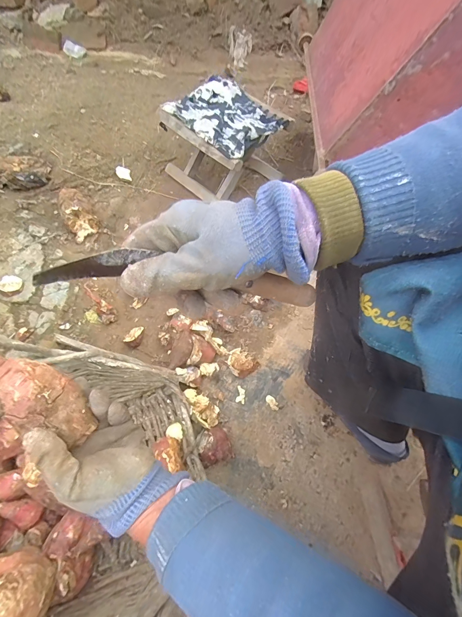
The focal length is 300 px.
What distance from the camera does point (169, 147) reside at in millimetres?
969

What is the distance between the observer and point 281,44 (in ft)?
4.646

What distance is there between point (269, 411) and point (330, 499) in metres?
0.182

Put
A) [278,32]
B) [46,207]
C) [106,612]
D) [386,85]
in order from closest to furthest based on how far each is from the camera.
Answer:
[106,612]
[386,85]
[46,207]
[278,32]

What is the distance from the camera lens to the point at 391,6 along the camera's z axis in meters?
0.547

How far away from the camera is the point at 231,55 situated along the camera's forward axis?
4.806ft

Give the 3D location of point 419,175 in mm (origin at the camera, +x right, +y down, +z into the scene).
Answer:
(128, -91, 207)

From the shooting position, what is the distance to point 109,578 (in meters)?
0.467

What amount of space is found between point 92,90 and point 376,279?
4.034ft

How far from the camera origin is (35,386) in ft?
0.916

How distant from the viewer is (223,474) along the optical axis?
22.45 inches

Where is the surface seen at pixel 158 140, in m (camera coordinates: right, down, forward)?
(-0.233, -0.538, 0.975)

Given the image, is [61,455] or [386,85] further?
[386,85]

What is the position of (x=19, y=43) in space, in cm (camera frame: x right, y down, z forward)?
(-108.6, -136.0, 156.2)

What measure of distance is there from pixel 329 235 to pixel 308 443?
49.5 cm

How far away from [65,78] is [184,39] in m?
0.697

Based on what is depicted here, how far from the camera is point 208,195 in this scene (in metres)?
0.868

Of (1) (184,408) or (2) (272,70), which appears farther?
(2) (272,70)

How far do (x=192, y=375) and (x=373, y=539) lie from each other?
423mm

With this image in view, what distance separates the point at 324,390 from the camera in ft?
1.754

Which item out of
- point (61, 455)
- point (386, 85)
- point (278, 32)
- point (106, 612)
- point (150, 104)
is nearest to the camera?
point (61, 455)

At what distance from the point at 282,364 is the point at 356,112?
20.06 inches

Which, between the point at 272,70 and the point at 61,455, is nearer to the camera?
the point at 61,455
